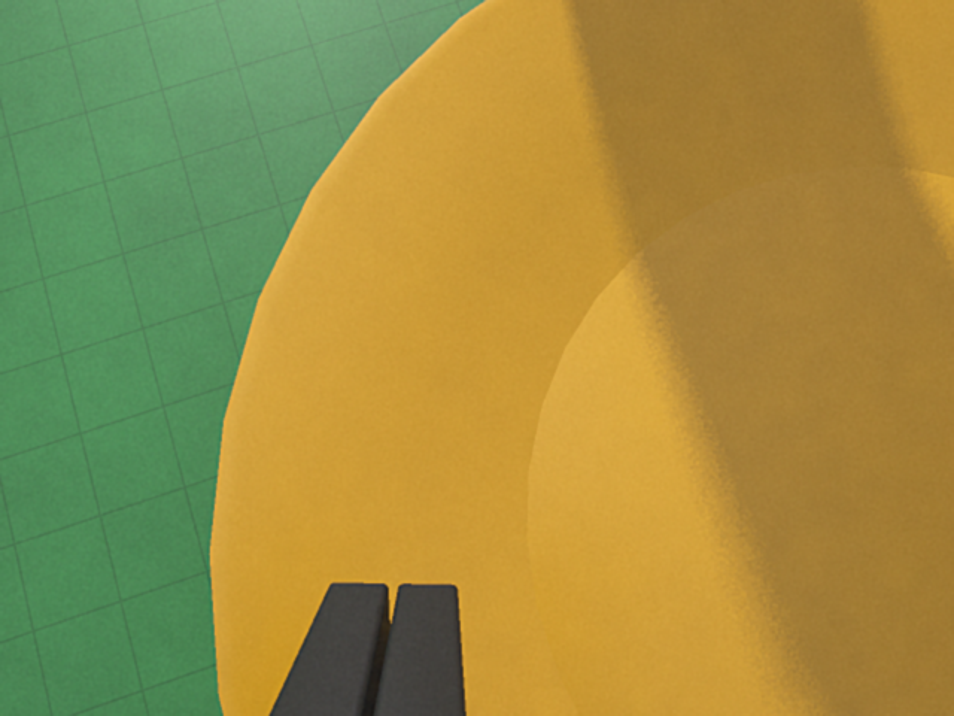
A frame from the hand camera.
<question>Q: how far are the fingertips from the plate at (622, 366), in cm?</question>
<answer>8.4</answer>
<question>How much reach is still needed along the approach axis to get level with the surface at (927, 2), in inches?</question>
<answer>4.1</answer>
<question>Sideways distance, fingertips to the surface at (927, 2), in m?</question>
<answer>right by 0.095</answer>
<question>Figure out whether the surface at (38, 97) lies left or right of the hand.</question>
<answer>left</answer>
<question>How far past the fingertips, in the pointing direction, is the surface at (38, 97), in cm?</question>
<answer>10.6</answer>
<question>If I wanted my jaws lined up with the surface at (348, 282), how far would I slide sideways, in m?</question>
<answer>left by 0.015</answer>
